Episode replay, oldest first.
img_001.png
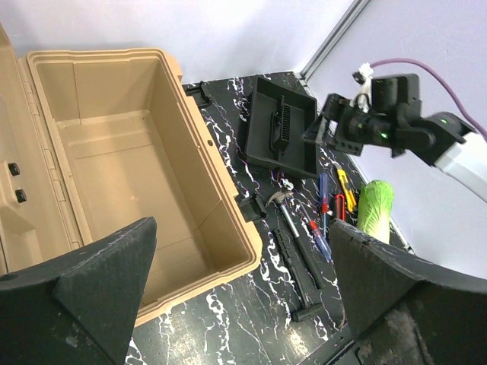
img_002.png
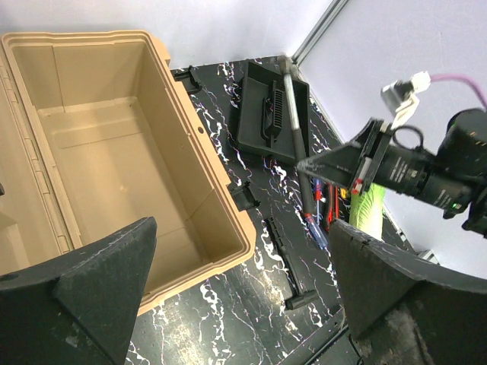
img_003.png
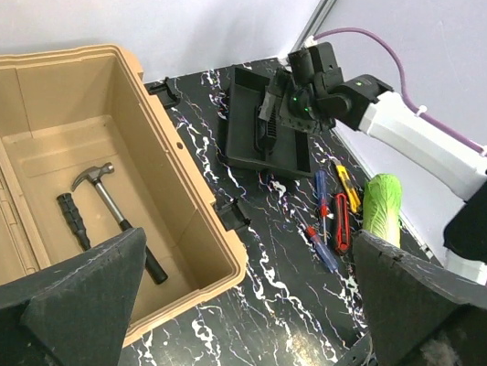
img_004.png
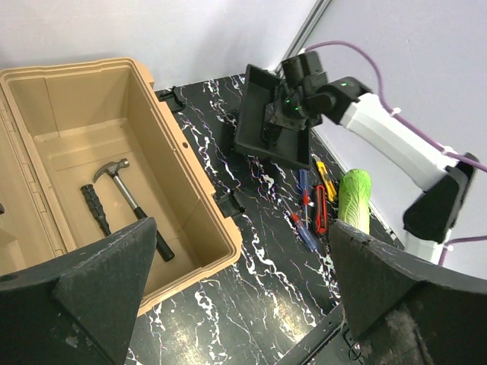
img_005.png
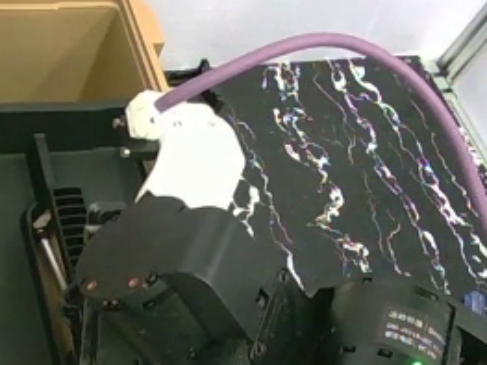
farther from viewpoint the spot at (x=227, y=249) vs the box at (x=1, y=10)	The box at (x=1, y=10).
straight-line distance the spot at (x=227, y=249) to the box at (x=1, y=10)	0.436 metres.
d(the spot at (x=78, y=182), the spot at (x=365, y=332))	0.344 metres.
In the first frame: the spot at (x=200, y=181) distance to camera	0.541 metres.
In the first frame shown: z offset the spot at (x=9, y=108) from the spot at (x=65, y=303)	0.301 metres.
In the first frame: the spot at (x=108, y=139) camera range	0.628 metres.
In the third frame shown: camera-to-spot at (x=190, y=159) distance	0.548 metres.
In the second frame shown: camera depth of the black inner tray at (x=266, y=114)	0.806 metres.
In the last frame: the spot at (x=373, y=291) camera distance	0.307 metres.
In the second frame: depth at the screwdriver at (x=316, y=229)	0.720 metres.
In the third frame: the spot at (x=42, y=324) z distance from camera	0.079 metres.
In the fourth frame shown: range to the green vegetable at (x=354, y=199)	0.778 metres.
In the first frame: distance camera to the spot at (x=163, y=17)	0.566 metres.
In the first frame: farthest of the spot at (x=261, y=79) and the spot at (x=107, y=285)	The spot at (x=261, y=79).
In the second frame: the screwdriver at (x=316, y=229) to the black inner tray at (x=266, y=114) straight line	0.331 metres.
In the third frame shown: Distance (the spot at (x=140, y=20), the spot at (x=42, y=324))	0.681 metres.
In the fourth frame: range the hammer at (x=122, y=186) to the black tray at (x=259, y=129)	0.374 metres.
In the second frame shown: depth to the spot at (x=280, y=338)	0.592 metres.
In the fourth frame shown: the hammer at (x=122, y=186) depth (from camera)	0.623 metres.
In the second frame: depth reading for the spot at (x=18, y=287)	0.061 metres.
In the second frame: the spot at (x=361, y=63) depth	0.844 metres.
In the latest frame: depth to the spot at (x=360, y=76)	1.007 metres.
